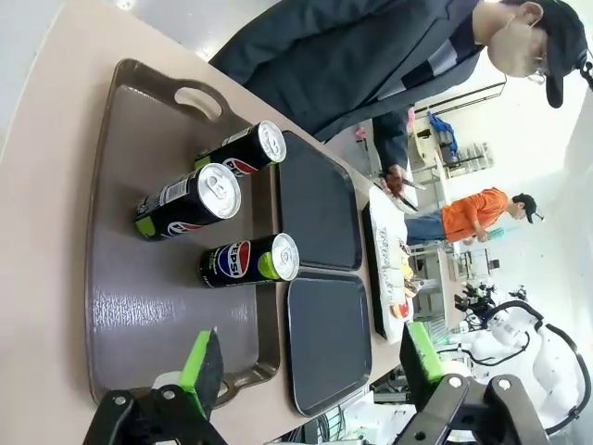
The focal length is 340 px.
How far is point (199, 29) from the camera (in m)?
1.420
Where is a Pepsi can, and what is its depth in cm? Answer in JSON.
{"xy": [250, 150], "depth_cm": 36.8}
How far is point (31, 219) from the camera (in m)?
0.240
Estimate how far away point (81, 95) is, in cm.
29.7
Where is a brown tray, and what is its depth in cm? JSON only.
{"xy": [149, 305], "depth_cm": 33.4}
